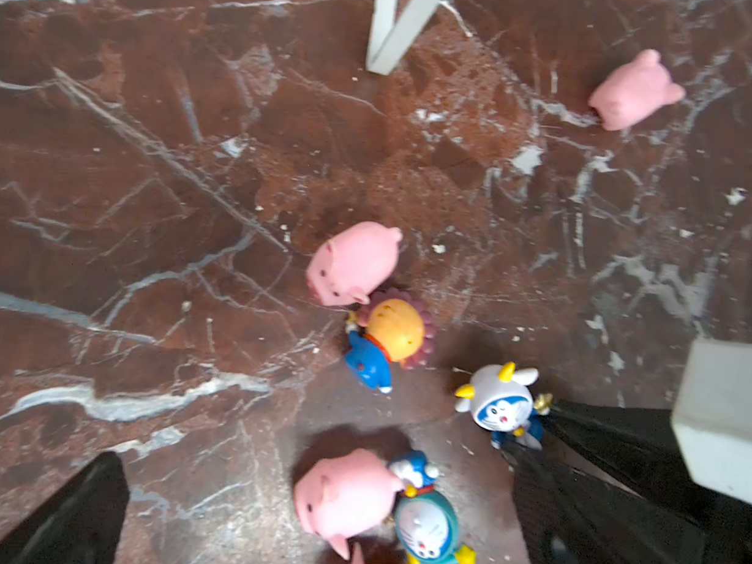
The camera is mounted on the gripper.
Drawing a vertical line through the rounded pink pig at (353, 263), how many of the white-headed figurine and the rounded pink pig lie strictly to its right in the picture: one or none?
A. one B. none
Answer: A.
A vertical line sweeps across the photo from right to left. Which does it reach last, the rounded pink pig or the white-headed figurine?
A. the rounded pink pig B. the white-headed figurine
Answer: A.
